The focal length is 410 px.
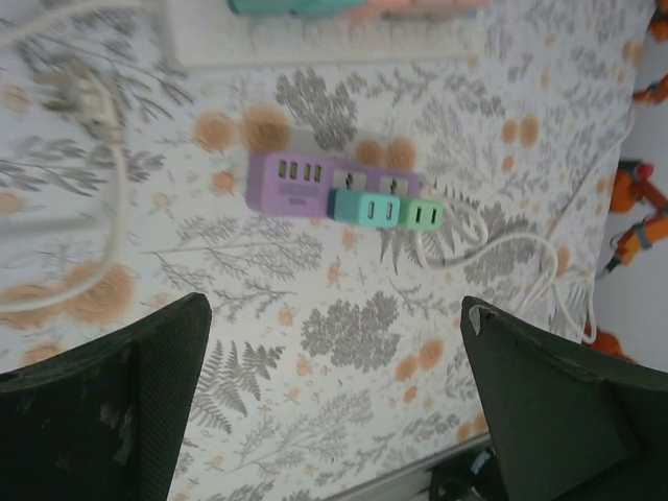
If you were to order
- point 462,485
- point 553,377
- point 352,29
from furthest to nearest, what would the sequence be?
point 462,485 > point 352,29 > point 553,377

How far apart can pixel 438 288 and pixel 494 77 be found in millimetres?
249

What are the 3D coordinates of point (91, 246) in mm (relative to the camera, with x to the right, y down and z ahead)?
(-164, -3, 279)

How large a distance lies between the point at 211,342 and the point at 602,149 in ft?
2.075

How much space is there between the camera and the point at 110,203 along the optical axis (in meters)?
0.280

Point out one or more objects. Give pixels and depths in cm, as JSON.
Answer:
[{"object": "teal plug", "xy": [366, 209], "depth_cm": 30.5}, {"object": "purple socket", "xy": [297, 176], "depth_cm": 31.9}]

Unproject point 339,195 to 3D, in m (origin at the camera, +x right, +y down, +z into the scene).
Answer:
(0.008, -0.044, 0.324)

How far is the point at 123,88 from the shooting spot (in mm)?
271

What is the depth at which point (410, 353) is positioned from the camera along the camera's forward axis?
0.476m

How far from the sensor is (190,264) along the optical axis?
31.8 cm

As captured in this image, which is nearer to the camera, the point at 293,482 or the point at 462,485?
the point at 293,482

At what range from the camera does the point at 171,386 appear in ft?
0.381

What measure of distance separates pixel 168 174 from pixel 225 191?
0.146 ft

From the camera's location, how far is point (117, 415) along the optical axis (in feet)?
0.291

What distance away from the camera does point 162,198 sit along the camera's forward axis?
298 millimetres

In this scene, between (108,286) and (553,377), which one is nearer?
(553,377)

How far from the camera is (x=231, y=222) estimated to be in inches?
12.97

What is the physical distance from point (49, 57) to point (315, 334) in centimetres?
29.4
